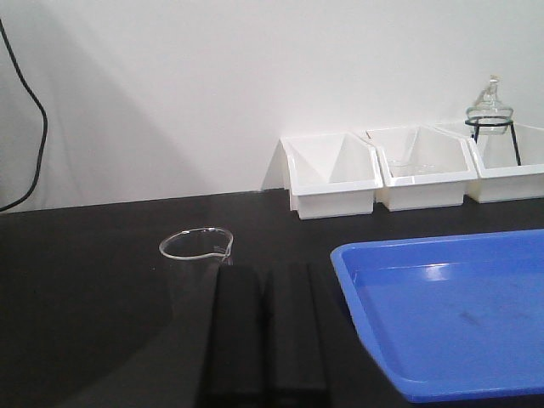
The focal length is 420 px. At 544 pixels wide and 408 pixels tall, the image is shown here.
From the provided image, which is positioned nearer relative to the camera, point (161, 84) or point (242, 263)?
point (242, 263)

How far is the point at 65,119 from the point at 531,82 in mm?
983

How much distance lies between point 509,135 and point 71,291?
79.1 centimetres

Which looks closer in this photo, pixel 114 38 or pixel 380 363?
pixel 380 363

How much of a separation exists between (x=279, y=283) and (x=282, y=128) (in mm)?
817

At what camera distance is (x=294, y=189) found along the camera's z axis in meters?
0.704

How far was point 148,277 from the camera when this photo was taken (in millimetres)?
586

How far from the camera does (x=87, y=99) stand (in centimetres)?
87.1

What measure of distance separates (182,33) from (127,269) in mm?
484

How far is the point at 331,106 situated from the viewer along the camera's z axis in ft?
2.931

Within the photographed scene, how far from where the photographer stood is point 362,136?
85.8 centimetres

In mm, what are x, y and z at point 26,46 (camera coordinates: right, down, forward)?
(-466, -280, 838)

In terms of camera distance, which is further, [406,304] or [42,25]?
[42,25]

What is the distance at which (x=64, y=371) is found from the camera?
1.355ft

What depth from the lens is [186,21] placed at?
2.741 ft

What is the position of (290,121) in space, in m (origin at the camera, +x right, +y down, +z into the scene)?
(0.060, -0.142, 0.899)

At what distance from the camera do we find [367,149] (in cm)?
74.1

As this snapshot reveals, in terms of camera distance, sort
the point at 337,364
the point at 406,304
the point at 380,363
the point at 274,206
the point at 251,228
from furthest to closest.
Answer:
the point at 274,206 → the point at 251,228 → the point at 406,304 → the point at 380,363 → the point at 337,364

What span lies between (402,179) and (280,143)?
0.972 feet

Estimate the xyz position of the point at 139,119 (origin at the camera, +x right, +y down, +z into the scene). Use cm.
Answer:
(-25.7, -14.3, 88.6)

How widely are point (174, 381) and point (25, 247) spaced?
775 mm

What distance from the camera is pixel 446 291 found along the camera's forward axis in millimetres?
484

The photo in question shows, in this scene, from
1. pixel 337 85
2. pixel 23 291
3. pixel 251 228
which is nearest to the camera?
pixel 23 291
